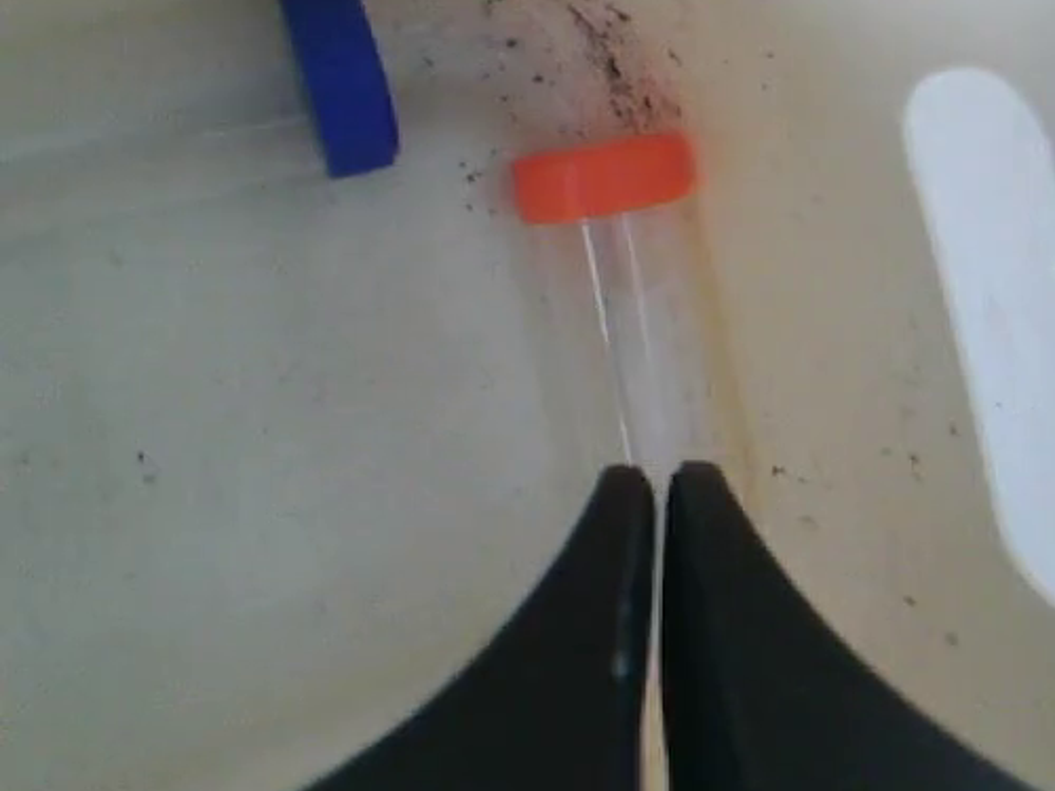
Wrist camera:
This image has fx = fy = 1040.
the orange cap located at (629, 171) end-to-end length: 37 mm
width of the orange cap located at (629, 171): 14 mm
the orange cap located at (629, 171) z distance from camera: 206 mm
